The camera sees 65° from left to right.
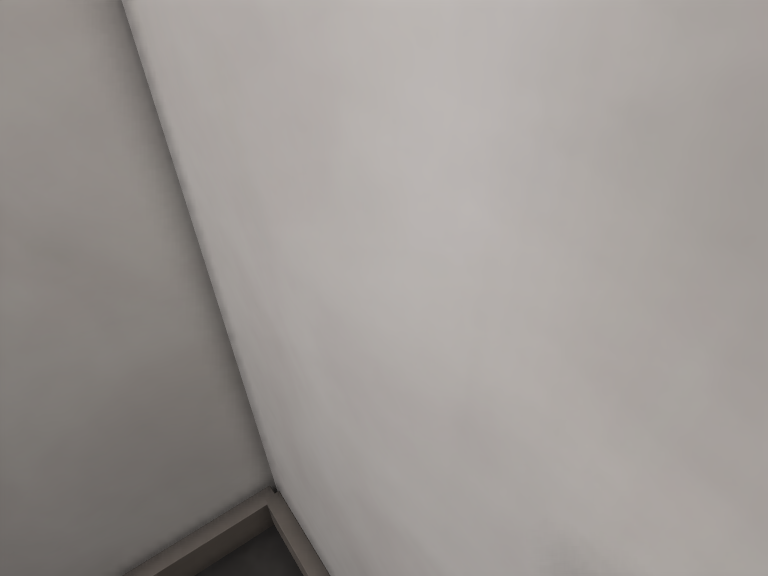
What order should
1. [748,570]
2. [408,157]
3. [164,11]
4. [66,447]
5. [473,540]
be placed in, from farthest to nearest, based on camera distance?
[66,447] > [164,11] > [473,540] > [408,157] > [748,570]

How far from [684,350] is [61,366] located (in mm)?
679

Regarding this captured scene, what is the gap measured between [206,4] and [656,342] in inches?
11.40

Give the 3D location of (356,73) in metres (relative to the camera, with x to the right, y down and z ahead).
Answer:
(-0.010, -0.079, 0.223)

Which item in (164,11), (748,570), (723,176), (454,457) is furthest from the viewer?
(164,11)

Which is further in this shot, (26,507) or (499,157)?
(26,507)

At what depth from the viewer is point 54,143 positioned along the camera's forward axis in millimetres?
520

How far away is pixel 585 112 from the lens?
142 mm

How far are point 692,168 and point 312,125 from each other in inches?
7.33

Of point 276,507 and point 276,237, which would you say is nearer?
point 276,237

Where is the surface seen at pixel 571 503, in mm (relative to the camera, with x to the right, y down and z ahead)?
(70, 81, 226)

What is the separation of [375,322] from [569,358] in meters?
0.143

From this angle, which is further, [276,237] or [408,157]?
[276,237]

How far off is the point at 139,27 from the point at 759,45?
47.8 centimetres

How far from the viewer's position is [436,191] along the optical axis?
0.211 metres

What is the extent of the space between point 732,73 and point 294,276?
12.79 inches

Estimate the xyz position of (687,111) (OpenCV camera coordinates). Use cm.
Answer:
(6.0, -3.5, 12.0)

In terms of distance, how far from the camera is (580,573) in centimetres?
24.4

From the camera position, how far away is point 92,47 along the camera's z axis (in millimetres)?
492

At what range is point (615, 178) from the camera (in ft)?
0.468

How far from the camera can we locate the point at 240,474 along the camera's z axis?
101.9 centimetres

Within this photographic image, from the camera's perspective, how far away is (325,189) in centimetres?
29.6

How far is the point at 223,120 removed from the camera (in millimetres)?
391
